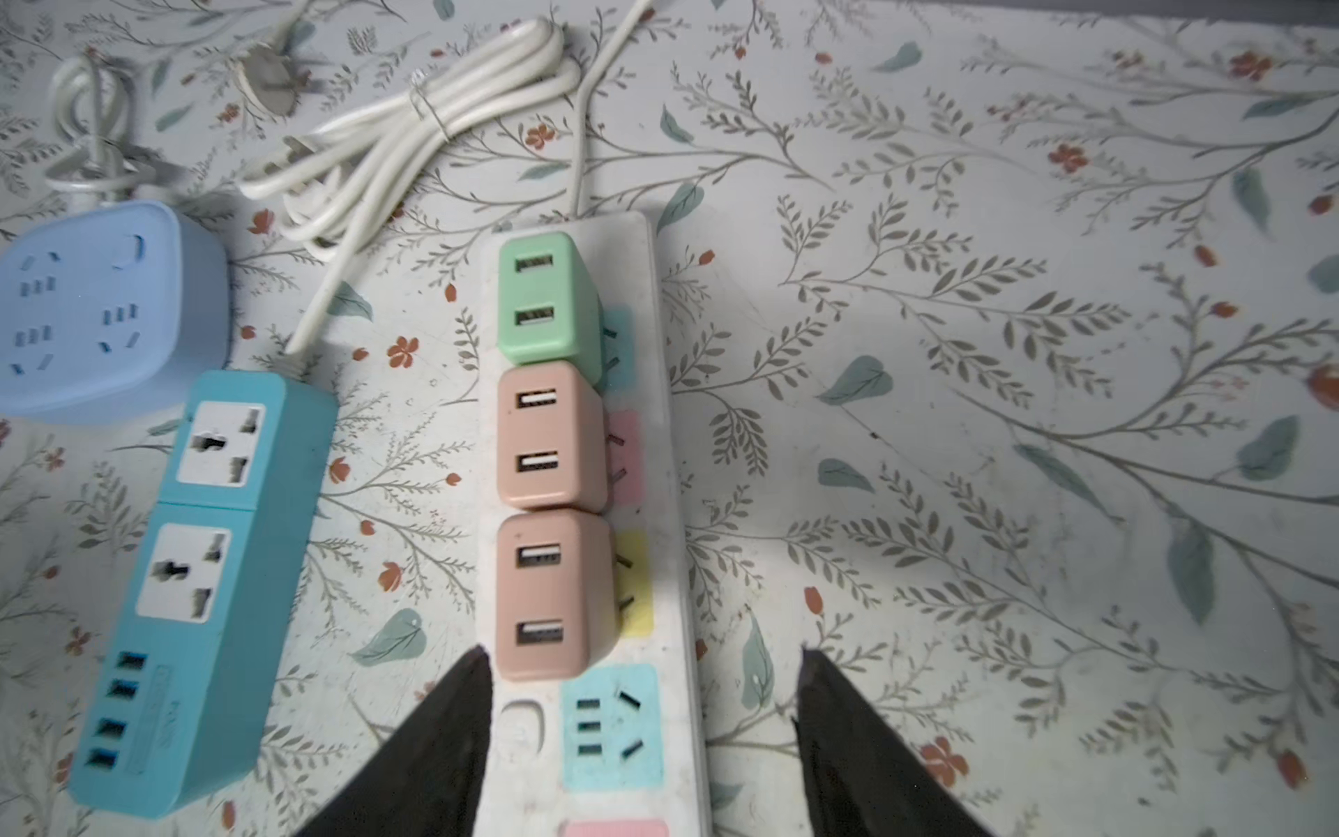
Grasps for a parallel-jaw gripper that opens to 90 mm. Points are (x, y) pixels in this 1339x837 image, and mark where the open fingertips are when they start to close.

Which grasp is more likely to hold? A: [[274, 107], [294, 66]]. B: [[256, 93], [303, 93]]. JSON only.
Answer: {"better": "B", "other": "finger_hits_object"}

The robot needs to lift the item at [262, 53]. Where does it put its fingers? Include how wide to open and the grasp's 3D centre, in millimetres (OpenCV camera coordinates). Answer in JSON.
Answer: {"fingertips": [[264, 134], [296, 54]], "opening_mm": 56, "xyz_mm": [-220, -178, 283]}

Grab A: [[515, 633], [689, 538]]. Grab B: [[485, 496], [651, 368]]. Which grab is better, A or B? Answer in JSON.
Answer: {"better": "B", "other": "off_balance"}

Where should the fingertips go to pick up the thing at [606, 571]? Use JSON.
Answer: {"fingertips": [[464, 446], [675, 446]]}

